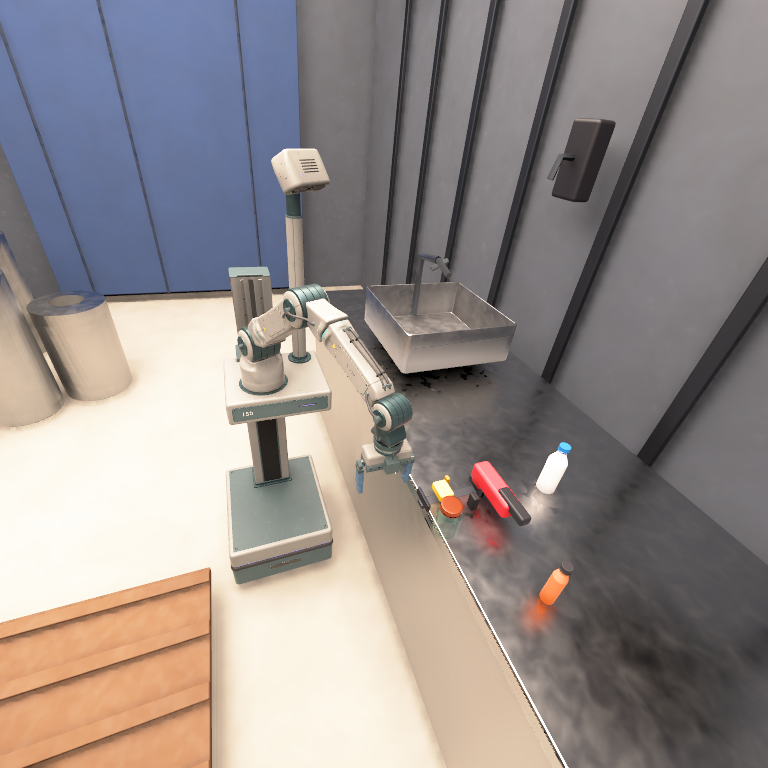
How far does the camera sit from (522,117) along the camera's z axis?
6.449 ft

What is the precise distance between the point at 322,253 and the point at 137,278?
1920mm

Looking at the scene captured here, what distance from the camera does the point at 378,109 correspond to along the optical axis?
3642mm

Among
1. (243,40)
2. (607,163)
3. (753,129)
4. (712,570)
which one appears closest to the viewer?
(712,570)

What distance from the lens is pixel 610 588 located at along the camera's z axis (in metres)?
0.945

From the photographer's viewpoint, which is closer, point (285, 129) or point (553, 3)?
point (553, 3)

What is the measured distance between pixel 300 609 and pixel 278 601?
0.104 metres

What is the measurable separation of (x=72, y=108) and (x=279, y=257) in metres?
1.896

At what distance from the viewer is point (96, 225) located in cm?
340.3

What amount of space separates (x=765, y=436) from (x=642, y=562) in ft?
2.060

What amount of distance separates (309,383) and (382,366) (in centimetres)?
43.7

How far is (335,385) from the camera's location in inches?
83.28

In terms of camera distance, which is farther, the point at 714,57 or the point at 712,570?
the point at 714,57

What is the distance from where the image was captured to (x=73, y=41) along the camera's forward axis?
2.757 metres

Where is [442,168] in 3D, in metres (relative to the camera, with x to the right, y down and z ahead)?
(0.421, -1.550, 2.731)

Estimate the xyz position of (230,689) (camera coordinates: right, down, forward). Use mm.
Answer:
(-561, 1117, 1387)

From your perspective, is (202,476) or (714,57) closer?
(714,57)

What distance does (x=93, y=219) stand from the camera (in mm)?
3371

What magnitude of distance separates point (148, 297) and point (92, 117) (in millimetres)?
1572

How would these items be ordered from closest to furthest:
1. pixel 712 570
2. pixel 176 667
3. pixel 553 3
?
pixel 712 570 < pixel 176 667 < pixel 553 3

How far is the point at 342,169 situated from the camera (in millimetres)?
4040

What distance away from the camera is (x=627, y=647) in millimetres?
837

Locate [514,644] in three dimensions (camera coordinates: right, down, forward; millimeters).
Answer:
(282, 564, 821)
